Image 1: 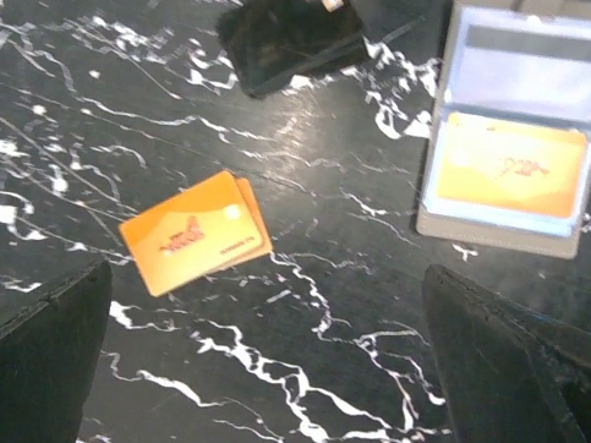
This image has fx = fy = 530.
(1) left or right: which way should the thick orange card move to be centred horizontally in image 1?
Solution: left
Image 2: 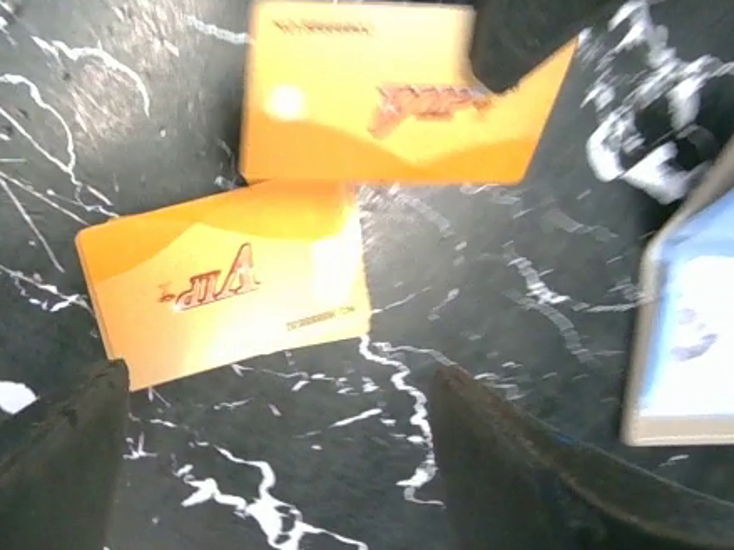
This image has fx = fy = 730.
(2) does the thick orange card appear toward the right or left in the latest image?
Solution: left
